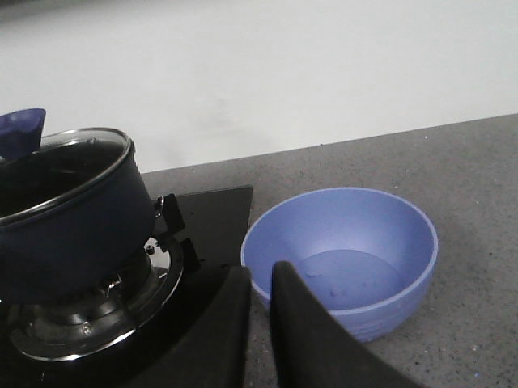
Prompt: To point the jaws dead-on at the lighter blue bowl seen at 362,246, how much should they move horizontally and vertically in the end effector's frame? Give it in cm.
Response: 9.9 cm to the right; 11.8 cm down.

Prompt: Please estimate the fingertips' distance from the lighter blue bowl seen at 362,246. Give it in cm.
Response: 28.1 cm.

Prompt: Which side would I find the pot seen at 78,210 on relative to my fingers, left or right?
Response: Left.

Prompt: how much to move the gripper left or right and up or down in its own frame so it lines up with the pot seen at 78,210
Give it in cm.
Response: 13.8 cm to the left; 5.3 cm down.

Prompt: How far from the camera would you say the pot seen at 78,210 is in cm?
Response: 30.3 cm.

